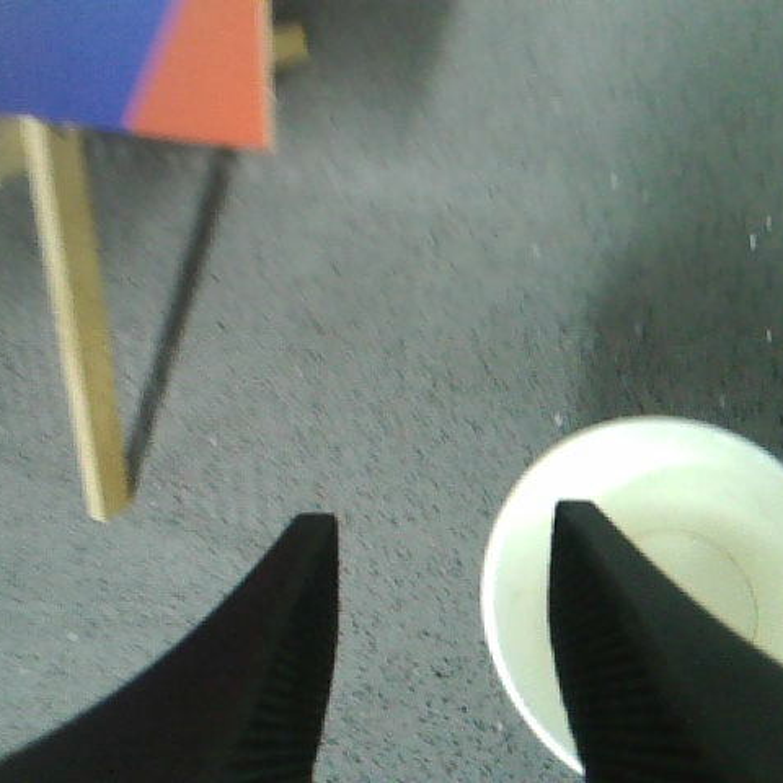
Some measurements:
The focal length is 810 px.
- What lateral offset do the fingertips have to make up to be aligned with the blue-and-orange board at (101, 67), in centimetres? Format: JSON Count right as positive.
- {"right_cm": -11.1}
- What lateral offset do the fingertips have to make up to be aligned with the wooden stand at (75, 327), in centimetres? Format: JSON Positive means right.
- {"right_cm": -14.7}
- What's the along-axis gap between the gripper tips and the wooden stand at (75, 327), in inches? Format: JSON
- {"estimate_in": 8.6}
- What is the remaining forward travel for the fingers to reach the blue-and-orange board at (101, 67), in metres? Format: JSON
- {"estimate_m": 0.193}
